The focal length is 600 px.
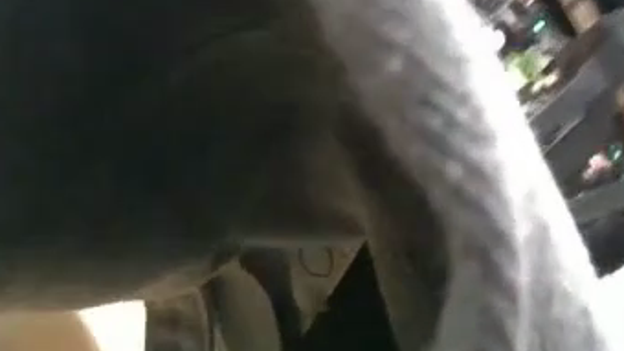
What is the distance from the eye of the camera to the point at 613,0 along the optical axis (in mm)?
275

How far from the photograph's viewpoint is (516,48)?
2.46 meters

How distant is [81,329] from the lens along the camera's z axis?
28.4cm

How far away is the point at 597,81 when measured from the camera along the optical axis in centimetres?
26.6

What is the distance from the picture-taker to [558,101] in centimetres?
26.8
